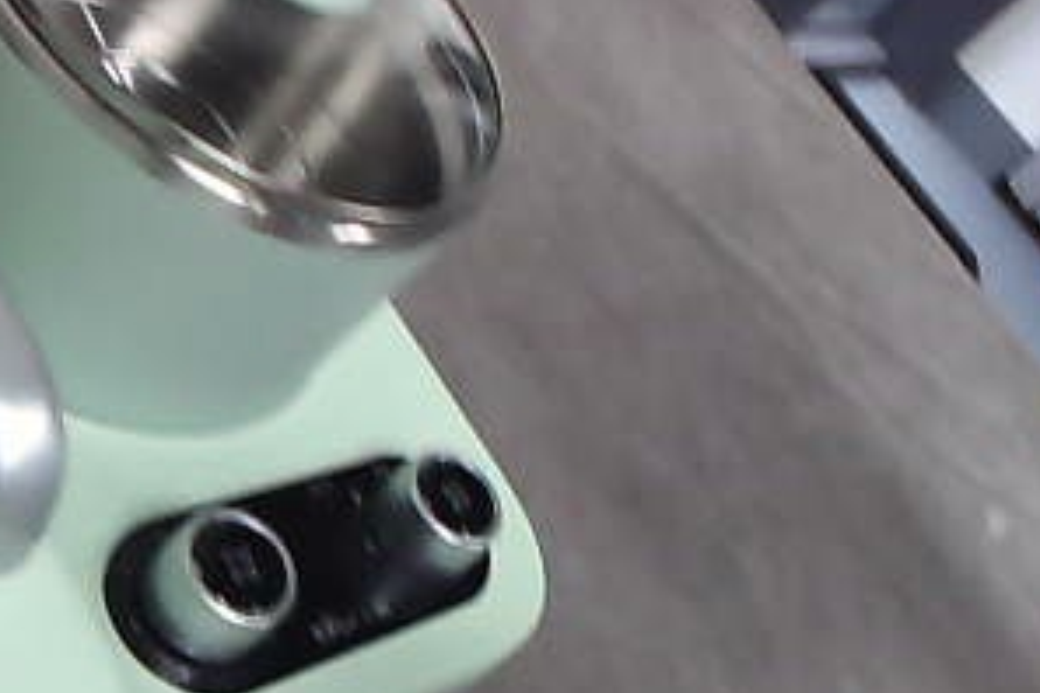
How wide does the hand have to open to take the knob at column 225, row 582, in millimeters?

about 37 millimeters

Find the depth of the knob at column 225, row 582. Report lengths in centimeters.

about 37.3 centimeters

